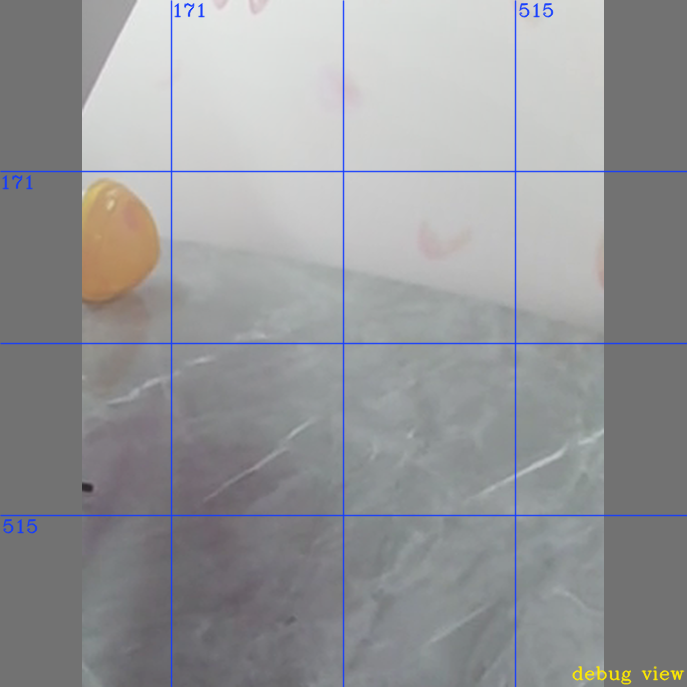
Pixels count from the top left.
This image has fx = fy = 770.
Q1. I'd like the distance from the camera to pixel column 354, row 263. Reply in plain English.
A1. Pixel column 354, row 263 lies at roughly 81.3 centimeters from the camera.

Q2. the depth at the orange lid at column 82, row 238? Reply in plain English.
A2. In camera coordinates, the orange lid at column 82, row 238 has a depth of 54.1 centimeters.

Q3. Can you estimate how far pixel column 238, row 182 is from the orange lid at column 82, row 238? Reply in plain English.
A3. distance from the orange lid at column 82, row 238 to pixel column 238, row 182 is roughly 25.9 centimeters

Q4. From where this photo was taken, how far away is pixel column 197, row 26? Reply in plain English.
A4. The distance between the lens and pixel column 197, row 26 is 69.8 centimeters.

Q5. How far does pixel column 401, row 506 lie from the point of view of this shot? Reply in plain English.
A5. From the viewpoint of this photo, pixel column 401, row 506 is 45.2 centimeters away.

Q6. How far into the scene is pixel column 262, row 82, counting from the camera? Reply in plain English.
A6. Pixel column 262, row 82 has a depth from the camera of 72.5 centimeters.

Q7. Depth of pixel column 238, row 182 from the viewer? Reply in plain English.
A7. In this image, the depth of pixel column 238, row 182 is roughly 77.1 centimeters.

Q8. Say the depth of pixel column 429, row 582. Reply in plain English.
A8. The photo places pixel column 429, row 582 at a depth of 40.1 centimeters.

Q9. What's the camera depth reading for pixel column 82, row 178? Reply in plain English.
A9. Pixel column 82, row 178 has a depth from the camera of 76.3 centimeters.

